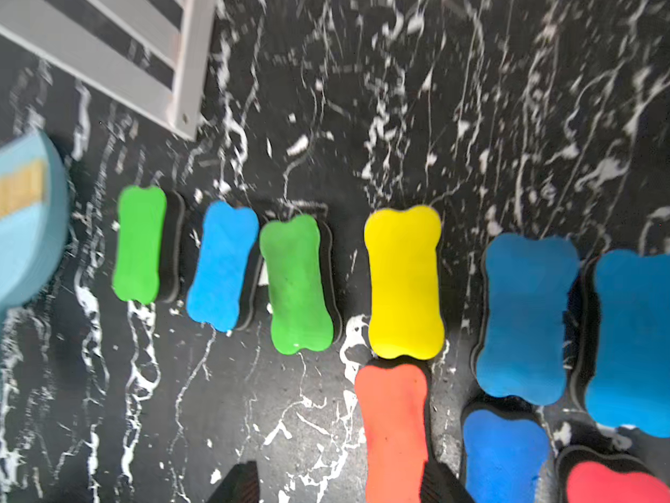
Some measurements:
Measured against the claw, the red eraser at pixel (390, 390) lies right.
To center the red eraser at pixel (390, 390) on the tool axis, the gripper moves 2 cm to the right and 4 cm down.
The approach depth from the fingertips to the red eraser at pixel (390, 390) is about 8 cm.
